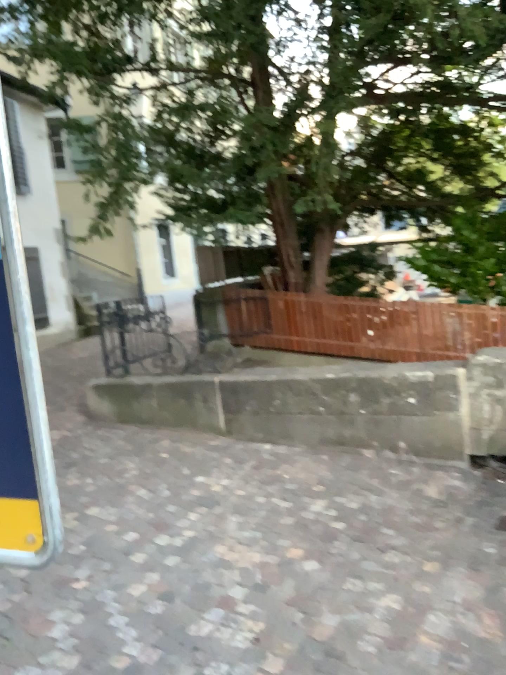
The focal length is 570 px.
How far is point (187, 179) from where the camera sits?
190 inches

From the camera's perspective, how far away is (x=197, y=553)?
3188mm

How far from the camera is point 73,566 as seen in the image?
320 cm

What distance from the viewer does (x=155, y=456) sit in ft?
16.1

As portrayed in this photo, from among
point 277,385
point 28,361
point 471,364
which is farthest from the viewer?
point 277,385

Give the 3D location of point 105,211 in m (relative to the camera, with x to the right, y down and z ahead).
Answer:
(-1.21, -0.99, 4.71)

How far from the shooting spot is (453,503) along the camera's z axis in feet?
11.9

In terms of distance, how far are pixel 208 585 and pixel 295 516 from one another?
35.2 inches

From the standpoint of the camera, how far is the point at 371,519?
3.47 m

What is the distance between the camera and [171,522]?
3.63m

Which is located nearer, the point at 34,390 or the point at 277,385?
the point at 34,390

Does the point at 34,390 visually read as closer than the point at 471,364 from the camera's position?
Yes

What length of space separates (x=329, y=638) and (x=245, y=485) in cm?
186

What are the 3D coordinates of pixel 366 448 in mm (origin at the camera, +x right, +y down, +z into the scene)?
(922, 951, 4574)

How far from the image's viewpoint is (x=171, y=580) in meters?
2.93

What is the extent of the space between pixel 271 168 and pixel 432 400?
224 centimetres

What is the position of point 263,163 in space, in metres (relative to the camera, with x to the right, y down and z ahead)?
(0.10, -1.37, 4.67)

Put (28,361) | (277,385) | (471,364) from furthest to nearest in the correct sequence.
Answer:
1. (277,385)
2. (471,364)
3. (28,361)

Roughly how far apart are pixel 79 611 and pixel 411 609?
1549 mm

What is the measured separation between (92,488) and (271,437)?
1.55 meters

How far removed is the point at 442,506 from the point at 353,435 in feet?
3.65

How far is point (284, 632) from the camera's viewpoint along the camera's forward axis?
7.93 feet

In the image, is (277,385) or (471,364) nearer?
(471,364)
